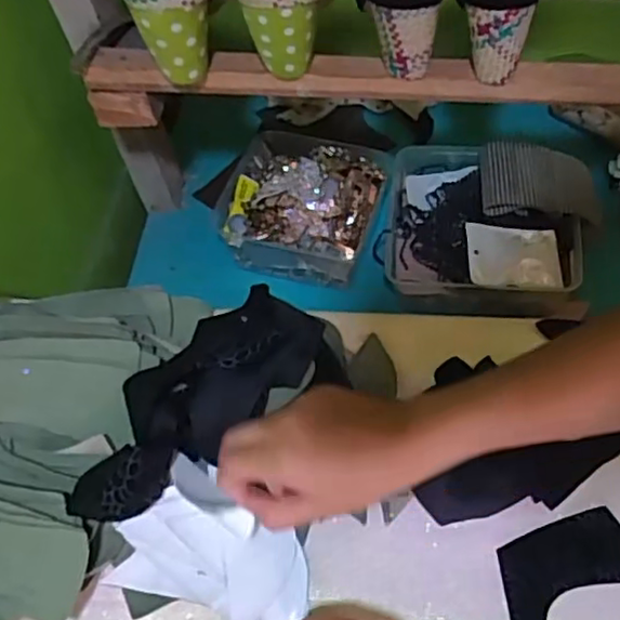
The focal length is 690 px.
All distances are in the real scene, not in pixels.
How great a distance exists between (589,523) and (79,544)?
33.5cm

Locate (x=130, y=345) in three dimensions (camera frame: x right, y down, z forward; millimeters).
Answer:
(-120, 24, 512)

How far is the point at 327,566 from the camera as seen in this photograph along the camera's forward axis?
0.47m

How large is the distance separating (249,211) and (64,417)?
32.0 cm

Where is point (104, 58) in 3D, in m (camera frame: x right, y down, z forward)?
(-0.167, -0.211, 0.614)

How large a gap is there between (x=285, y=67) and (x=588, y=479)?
400 millimetres

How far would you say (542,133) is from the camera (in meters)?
0.86

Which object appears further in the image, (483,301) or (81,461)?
(483,301)

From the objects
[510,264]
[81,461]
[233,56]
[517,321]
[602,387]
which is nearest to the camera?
[602,387]

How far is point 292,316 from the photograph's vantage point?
0.55 m

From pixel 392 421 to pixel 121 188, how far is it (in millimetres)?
576

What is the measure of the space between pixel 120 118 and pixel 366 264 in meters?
0.29

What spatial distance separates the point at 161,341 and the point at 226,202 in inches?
11.98

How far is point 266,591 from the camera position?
0.47 metres

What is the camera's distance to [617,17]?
82.1 centimetres

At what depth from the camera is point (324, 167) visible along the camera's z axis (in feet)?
2.51

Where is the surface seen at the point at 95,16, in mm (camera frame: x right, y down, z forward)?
(-184, -260, 648)

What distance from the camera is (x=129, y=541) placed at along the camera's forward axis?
48.0cm

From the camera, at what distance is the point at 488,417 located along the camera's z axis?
15.09 inches

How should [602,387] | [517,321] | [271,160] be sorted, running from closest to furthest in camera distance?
[602,387] → [517,321] → [271,160]

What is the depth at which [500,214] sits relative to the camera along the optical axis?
691 millimetres

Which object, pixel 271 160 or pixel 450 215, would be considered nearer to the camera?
pixel 450 215

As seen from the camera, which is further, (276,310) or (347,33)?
(347,33)
